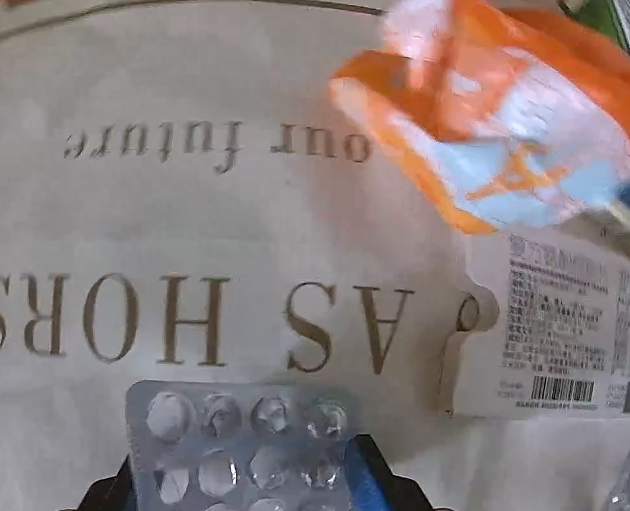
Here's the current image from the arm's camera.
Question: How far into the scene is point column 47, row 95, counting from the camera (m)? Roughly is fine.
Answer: Its depth is about 0.12m.

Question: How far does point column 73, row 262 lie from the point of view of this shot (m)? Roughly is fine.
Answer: Roughly 0.11m.

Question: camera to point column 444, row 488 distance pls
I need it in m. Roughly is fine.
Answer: About 0.11m from the camera.

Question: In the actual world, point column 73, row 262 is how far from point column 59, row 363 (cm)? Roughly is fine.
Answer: Roughly 3cm in a straight line.

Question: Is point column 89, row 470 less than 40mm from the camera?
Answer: no

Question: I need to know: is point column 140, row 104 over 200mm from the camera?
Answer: no

